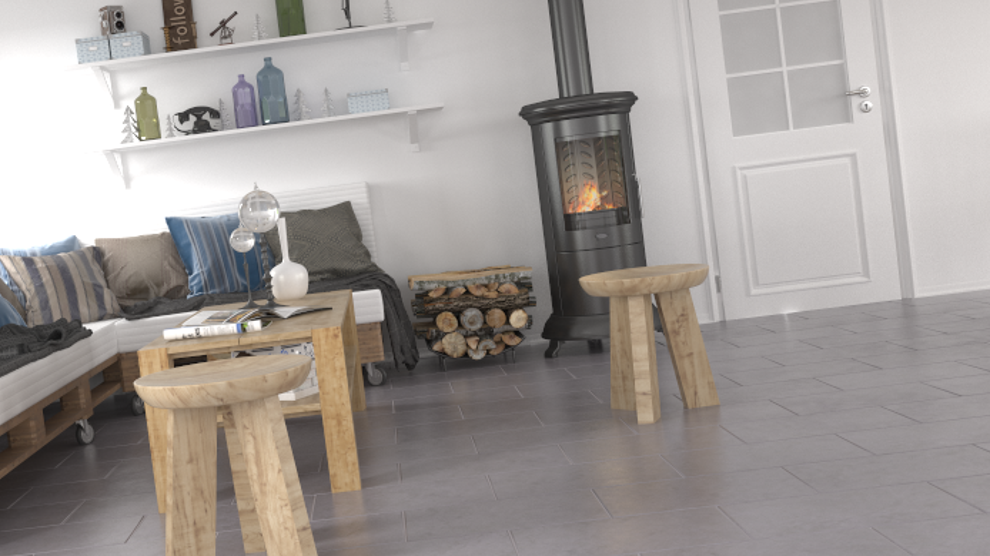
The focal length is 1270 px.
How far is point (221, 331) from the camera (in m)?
3.923
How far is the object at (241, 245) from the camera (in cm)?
480.5
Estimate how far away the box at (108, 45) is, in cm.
632.0
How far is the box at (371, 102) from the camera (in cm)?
625.9
